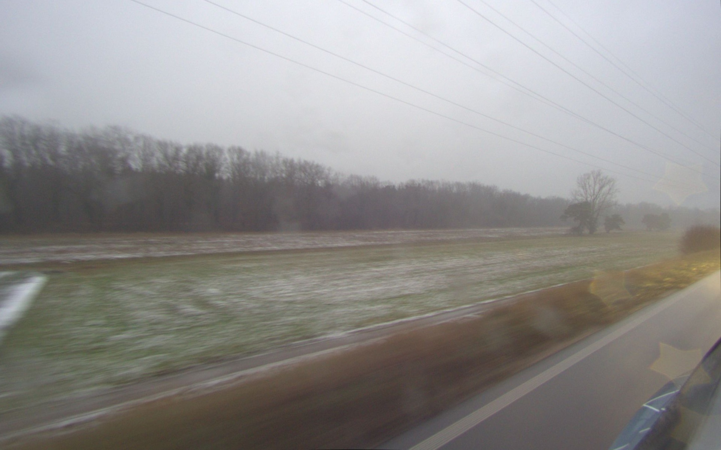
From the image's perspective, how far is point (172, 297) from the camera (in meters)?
23.2

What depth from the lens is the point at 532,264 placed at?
4330 cm

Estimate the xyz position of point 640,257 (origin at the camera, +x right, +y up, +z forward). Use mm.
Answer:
(40821, -5129, 53543)

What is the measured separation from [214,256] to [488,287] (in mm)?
33442

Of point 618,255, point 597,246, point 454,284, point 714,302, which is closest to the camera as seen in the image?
point 714,302

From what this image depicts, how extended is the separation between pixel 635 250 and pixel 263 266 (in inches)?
2545

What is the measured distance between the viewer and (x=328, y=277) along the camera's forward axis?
1257 inches

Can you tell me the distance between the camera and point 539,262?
4552 cm

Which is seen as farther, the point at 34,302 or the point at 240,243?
the point at 240,243

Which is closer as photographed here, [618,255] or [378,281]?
[378,281]

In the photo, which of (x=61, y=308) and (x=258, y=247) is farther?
(x=258, y=247)

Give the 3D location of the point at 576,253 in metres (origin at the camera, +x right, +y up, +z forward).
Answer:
(35.34, -5.00, 59.51)

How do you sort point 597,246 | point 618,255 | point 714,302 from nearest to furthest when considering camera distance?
point 714,302 → point 618,255 → point 597,246

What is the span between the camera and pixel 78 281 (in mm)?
29100

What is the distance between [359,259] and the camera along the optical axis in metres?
46.1

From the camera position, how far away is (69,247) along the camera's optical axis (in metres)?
52.7

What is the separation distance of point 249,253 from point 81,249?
74.4 feet

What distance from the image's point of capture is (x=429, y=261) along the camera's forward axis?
4458 centimetres

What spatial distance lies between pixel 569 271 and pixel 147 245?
58474 mm

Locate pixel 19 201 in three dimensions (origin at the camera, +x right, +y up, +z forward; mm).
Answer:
(-68780, 3712, 76264)

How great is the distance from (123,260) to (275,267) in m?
18.9

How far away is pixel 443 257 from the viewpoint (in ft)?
166

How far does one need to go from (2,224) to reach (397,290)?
8769 centimetres
